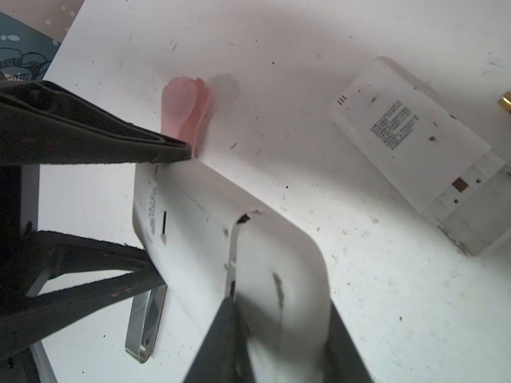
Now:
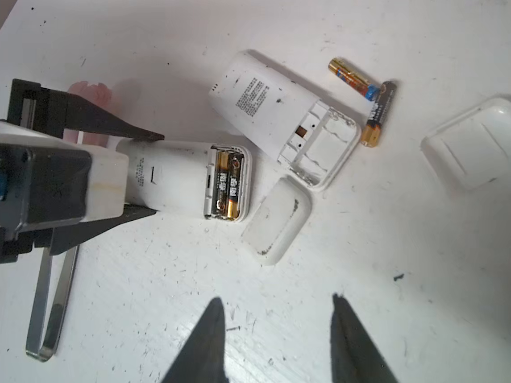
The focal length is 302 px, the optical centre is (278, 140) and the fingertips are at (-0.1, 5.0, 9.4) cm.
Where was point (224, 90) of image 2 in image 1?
[354, 107]
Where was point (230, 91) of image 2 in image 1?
[363, 110]
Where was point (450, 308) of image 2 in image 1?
out of view
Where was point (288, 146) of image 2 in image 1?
[439, 198]
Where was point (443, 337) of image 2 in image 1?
out of view
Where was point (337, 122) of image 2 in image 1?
out of view
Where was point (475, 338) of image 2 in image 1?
out of view
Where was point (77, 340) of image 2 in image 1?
[174, 348]
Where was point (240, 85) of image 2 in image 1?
[378, 106]
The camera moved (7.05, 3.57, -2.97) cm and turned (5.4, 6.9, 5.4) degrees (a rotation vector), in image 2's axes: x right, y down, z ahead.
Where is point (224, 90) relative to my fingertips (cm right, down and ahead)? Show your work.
Same point in image 1: (354, 107)
Lens distortion: small
Without the rotation = (354, 107) rotated by (-5.4, -6.9, -5.4) degrees = (314, 131)
Parallax in x = 314 - 224 = 90 px
Pixels from centre = 314 - 278 = 36 px
Depth = (focal length × move right - pixels from centre × move ahead) / parallax = (302 × 7.05 - 36 × (-2.97)) / 90 = (2129.1 - (-106.92)) / 90 = 2236.02 / 90 = 24.8 cm
Right of the camera ≈ -4.4 cm
Down from the camera ≈ -3.9 cm
Offset = (right, down, depth) - fingertips = (-4.4, -3.9, 24.8) - (-0.1, 5.0, 9.4) = (-4.3, -8.9, 15.4) cm
Between the fingers? no
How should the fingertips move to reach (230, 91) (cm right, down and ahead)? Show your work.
Same point in image 1: (363, 110)
Lens distortion: small
Without the rotation = (363, 110) rotated by (-5.4, -6.9, -5.4) degrees = (323, 133)
Parallax in x = 323 - 230 = 93 px
Pixels from centre = 323 - 278 = 45 px
Depth = (focal length × move right - pixels from centre × move ahead) / parallax = (302 × 7.05 - 45 × (-2.97)) / 93 = (2129.1 - (-133.65)) / 93 = 2262.75 / 93 = 24.3 cm
Right of the camera ≈ -3.8 cm
Down from the camera ≈ -3.7 cm
Offset = (right, down, depth) - fingertips = (-3.8, -3.7, 24.3) - (-0.1, 5.0, 9.4) = (-3.7, -8.7, 14.9) cm
Between the fingers? no
